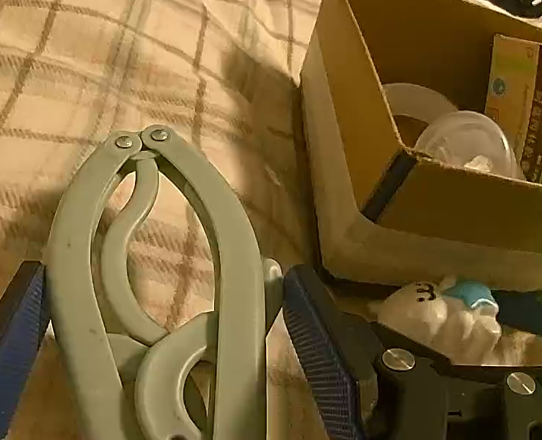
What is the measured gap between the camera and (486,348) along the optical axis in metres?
0.20

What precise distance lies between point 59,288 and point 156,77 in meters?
0.16

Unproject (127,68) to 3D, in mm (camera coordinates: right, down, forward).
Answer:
(-76, -81, 224)

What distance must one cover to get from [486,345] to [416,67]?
0.750 feet

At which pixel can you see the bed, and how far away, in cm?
(37, 36), 20.4 cm

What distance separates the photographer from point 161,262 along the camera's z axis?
15.6cm

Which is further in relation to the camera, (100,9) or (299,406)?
(100,9)

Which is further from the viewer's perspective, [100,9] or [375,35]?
[375,35]

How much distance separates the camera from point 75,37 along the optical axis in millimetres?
215

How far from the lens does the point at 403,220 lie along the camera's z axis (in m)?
0.20

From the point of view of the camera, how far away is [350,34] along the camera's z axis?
0.23 meters

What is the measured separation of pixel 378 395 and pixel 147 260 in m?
0.10

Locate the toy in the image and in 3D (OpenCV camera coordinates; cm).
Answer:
[448, 304], at (8.6, 4.1, 20.1)

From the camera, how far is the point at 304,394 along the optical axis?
0.487 feet

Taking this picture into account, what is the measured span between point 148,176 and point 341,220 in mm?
113

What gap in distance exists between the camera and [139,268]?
150 millimetres

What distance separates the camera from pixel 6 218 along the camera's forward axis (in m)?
0.14

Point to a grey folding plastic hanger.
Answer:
(162, 337)

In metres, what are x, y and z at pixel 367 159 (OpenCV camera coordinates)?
(0.044, -0.026, 0.199)

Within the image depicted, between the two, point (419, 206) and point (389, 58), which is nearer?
point (419, 206)
